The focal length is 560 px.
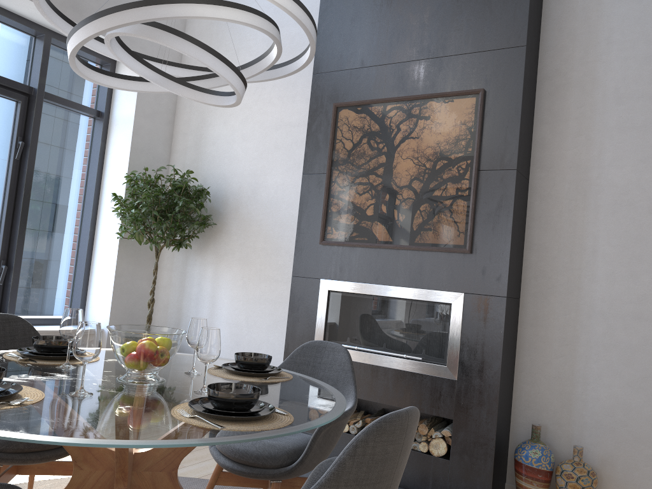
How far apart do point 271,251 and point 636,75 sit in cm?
276

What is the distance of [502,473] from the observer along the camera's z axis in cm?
332

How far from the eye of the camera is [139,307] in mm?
5054

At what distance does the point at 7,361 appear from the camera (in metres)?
2.12

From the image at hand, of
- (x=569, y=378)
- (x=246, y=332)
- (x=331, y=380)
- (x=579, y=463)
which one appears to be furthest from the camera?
(x=246, y=332)

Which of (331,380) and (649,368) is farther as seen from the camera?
(649,368)

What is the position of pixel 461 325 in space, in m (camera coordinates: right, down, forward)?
(0.80, 0.47, 3.31)

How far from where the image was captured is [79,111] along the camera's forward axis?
4.93 metres

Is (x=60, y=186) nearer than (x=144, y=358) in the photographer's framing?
No

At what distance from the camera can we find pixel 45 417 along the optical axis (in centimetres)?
145

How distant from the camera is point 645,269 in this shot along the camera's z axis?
3.13 meters

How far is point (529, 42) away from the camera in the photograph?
3.35 m

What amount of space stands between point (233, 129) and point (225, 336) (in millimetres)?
1767

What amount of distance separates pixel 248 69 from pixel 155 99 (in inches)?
119

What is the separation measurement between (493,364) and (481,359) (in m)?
0.07

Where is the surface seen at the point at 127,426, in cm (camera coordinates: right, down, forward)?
(-51, 47, 145)

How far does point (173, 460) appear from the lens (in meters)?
2.02

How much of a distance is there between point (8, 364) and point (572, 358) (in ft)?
9.41

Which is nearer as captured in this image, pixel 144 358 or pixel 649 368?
pixel 144 358

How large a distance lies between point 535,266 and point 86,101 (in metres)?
4.01

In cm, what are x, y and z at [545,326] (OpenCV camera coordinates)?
(131, 49, 337)

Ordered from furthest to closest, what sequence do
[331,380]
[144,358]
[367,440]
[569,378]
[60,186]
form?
[60,186], [569,378], [331,380], [144,358], [367,440]

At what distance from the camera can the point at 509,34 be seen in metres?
3.35
